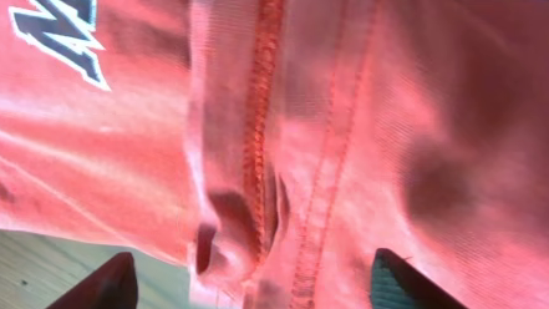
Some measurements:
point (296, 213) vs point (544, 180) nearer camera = point (544, 180)
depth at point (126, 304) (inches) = 4
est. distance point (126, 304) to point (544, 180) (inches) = 4
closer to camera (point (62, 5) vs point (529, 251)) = point (529, 251)
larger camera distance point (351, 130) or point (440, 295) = point (351, 130)
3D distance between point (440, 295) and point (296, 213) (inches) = 2
